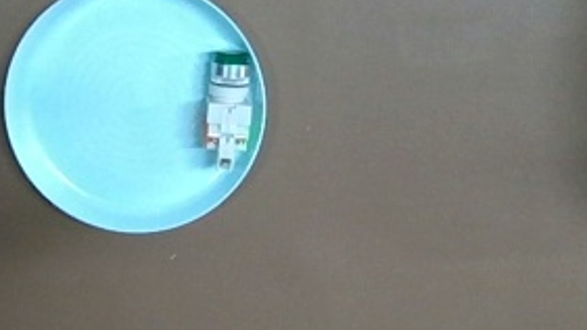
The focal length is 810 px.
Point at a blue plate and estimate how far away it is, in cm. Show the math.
Pixel: (109, 72)
Opposite edges: (5, 105), (264, 105)
Span in pixels = 264 - 5 = 259 px
Real span ≈ 18.4 cm
Distance = focal length * real span / span in pixels = 810 * 18.4 / 259 = 57.5 cm
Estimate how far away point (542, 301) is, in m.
0.62
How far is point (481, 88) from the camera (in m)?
0.59
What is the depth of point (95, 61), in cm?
58.0
